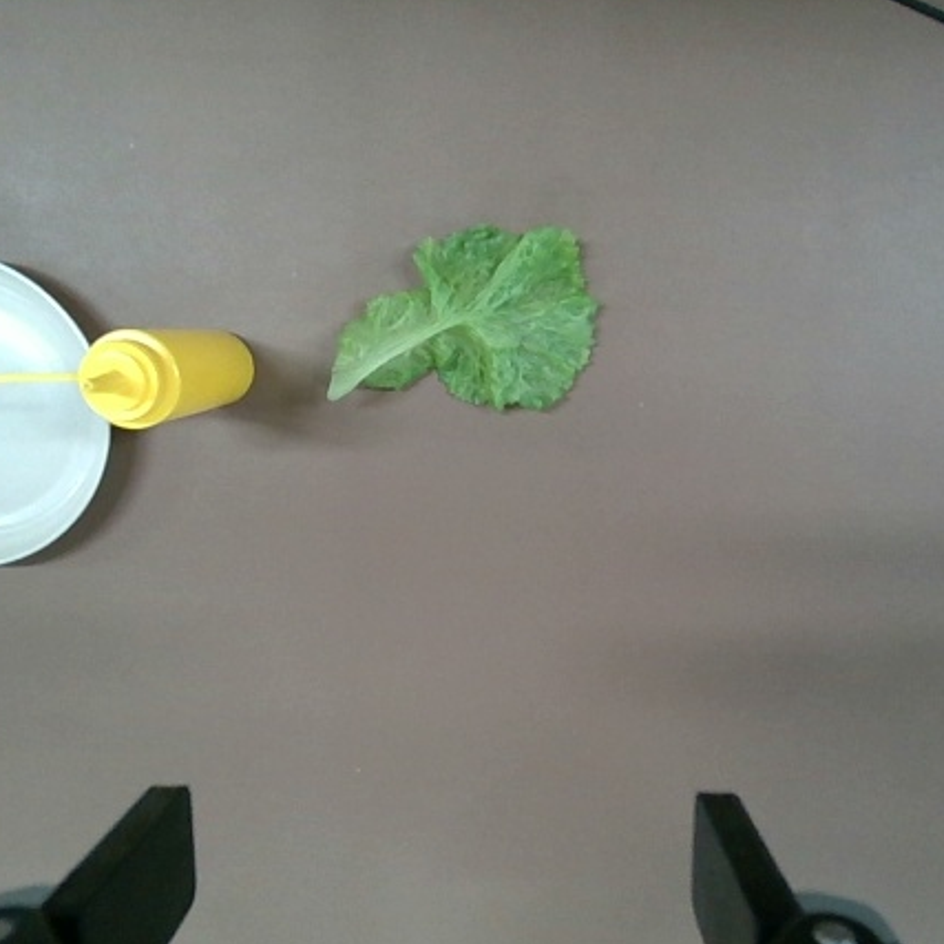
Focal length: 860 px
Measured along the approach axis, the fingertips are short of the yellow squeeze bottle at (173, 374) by 10.4in.
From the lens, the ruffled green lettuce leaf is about 20.4in away.
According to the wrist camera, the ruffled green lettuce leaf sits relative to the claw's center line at 4.9in up.
